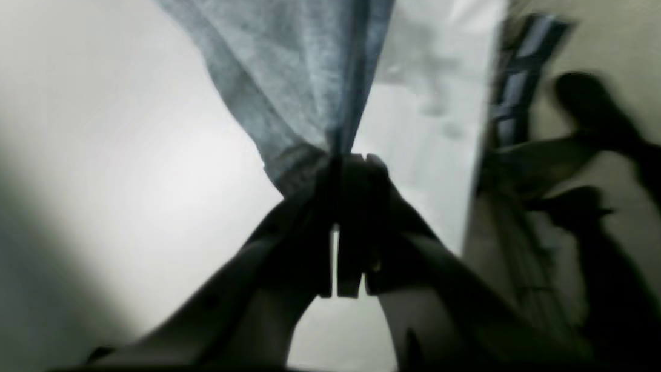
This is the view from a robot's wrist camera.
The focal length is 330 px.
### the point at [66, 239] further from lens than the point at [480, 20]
Yes.

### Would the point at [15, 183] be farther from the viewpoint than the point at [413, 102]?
Yes.

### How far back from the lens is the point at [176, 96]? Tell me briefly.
36.6 centimeters.

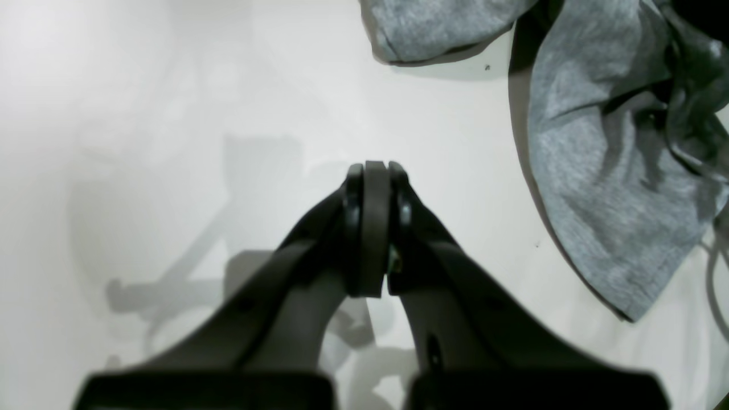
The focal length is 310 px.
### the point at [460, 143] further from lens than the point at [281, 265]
Yes.

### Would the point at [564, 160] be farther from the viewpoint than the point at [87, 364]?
Yes.

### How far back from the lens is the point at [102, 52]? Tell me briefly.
14.7 centimeters.

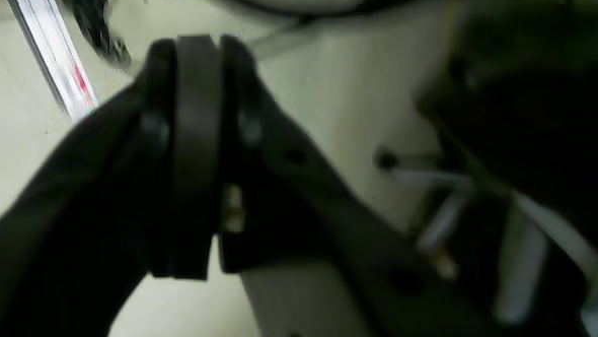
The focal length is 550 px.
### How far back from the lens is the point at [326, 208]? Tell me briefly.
7.8 centimeters.

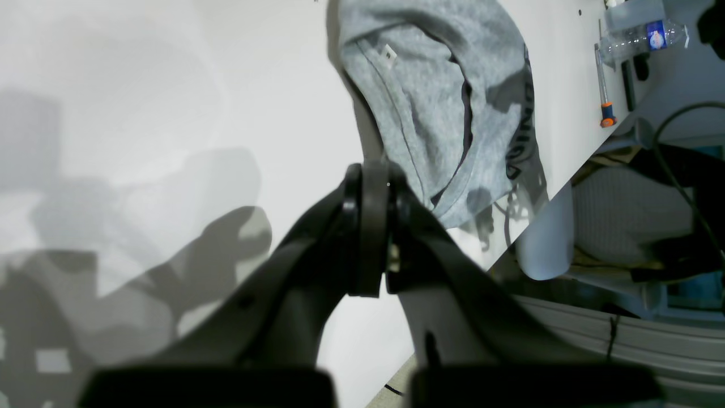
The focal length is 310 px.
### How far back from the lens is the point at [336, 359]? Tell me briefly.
22.5 centimeters.

